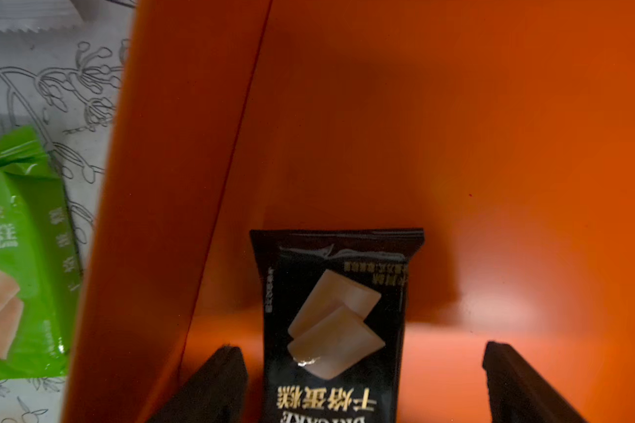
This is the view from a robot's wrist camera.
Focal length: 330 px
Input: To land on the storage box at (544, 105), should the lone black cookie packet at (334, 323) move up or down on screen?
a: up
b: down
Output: a: up
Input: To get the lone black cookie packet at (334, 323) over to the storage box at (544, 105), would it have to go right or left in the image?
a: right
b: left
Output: a: right
